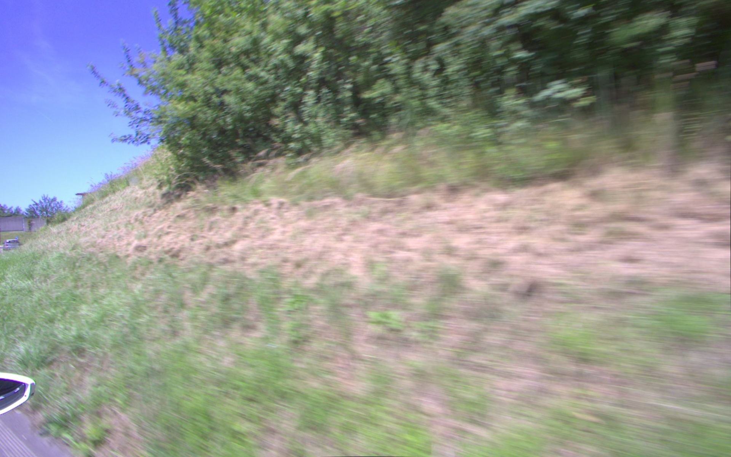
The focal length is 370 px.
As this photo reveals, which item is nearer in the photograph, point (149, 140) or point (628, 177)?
point (628, 177)

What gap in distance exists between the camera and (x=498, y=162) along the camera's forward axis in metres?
3.83

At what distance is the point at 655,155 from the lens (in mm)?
3056

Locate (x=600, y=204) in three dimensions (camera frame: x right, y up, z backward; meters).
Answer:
(1.85, 0.24, -2.95)

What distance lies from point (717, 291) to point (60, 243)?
1158 cm

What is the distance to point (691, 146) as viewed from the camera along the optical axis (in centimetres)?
304

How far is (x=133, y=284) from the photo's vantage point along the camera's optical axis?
15.7 ft

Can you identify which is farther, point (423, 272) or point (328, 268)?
point (328, 268)

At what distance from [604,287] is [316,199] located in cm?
336

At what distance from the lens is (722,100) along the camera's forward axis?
300 centimetres

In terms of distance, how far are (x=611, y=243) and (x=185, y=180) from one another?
796 centimetres

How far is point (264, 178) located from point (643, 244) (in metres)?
4.78

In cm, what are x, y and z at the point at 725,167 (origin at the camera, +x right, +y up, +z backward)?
(275, 50, -285)

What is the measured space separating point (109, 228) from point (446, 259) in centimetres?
779

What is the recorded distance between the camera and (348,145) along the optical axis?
18.4 feet

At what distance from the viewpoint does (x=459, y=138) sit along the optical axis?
4455 millimetres

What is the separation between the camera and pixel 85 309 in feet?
14.4

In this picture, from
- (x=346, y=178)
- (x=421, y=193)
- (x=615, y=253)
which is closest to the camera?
(x=615, y=253)

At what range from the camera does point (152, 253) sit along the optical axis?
18.0 ft

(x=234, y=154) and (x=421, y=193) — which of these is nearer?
(x=421, y=193)

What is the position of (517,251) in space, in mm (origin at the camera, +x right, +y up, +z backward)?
(1125, -117, -2775)

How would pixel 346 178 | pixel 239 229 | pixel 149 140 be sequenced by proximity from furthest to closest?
1. pixel 149 140
2. pixel 239 229
3. pixel 346 178

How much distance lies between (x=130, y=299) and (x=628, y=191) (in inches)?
194
